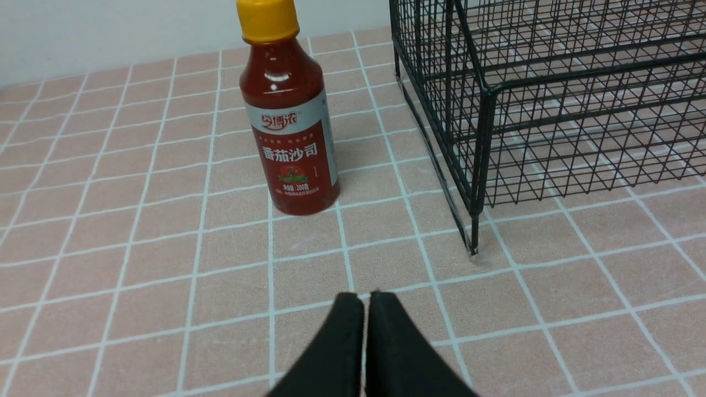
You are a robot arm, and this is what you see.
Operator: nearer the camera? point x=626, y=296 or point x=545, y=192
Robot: Point x=626, y=296
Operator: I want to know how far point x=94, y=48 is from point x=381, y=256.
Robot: 405 mm
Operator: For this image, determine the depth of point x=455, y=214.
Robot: 325 mm
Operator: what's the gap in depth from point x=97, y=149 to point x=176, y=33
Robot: 98 mm
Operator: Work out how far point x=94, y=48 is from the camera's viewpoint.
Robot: 518 mm
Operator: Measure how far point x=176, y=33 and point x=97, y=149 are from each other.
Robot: 167 mm
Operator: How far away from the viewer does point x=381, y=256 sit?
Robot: 306 mm
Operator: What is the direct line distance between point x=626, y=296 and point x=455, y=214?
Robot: 107 mm
